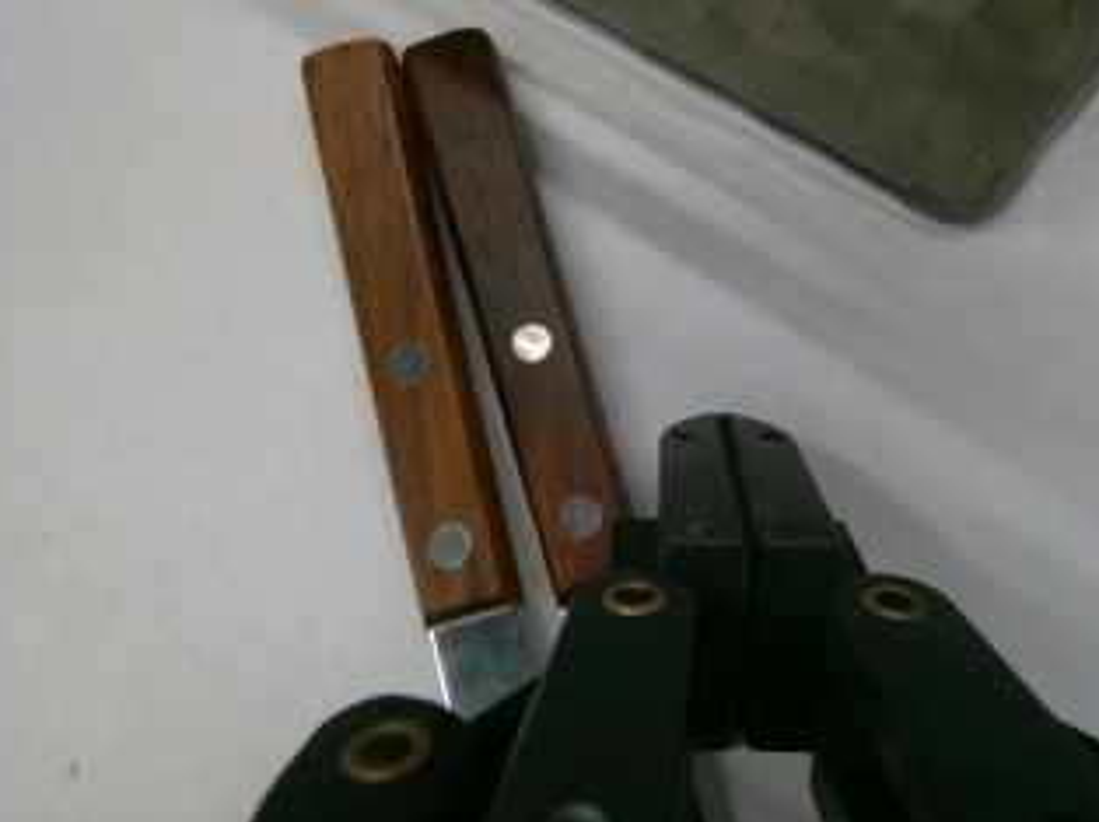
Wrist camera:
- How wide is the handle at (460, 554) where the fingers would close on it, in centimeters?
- Roughly 1.4 cm.
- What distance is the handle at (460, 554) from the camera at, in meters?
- Roughly 0.104 m from the viewpoint.
